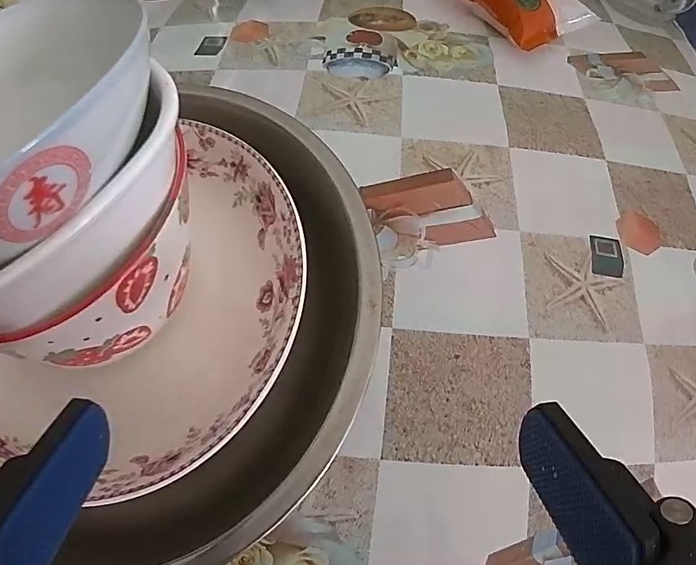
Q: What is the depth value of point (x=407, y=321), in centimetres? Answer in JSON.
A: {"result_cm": 23.4}
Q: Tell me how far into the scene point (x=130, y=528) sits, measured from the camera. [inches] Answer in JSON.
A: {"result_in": 5.4}
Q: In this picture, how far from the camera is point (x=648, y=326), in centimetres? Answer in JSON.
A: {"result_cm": 22.8}
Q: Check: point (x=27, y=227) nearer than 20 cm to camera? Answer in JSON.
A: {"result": true}
